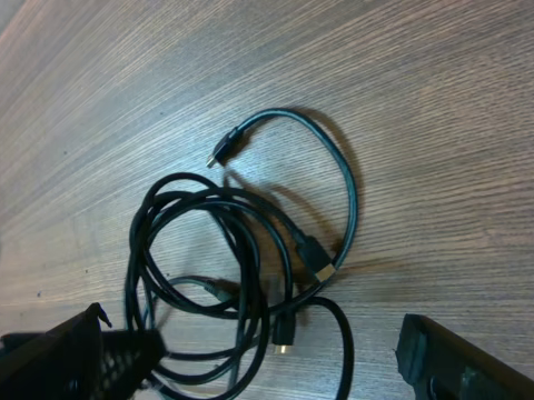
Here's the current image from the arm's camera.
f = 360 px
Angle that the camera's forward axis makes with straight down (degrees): 34 degrees
